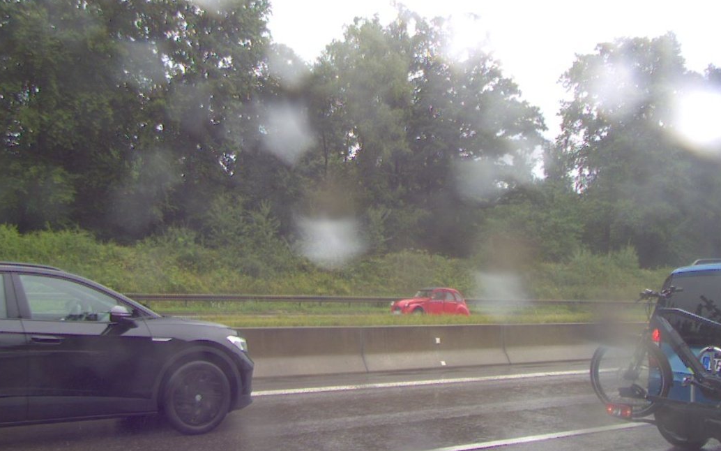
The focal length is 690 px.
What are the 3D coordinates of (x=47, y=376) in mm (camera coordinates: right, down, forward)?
(-2776, 1276, 5788)

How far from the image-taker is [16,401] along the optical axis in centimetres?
560

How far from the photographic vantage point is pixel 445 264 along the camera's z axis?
50.0 metres

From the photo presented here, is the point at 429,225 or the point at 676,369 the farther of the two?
the point at 429,225

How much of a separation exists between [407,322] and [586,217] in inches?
2692

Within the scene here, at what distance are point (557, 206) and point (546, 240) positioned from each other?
8667 mm

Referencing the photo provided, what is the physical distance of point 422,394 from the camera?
12641 mm

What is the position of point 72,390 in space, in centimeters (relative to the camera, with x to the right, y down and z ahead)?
(-263, 144, 597)

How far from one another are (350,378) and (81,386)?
6253 mm

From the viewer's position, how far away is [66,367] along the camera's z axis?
5.93 m

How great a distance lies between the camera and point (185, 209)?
162ft

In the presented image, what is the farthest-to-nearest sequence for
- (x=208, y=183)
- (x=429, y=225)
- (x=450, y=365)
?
(x=429, y=225) > (x=208, y=183) > (x=450, y=365)

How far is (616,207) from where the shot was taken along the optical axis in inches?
2828

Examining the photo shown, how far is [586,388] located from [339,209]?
49328mm

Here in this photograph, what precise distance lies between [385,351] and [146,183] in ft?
118

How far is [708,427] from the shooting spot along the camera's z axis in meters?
4.89

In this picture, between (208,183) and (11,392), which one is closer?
(11,392)

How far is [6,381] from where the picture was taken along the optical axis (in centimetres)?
554

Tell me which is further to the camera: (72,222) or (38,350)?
(72,222)

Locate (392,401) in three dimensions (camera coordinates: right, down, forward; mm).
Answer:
(557, 3034, 12221)

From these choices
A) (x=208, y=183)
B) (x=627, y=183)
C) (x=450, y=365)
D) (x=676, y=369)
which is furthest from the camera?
(x=627, y=183)

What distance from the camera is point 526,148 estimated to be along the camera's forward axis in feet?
192

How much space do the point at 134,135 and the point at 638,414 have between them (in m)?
43.0
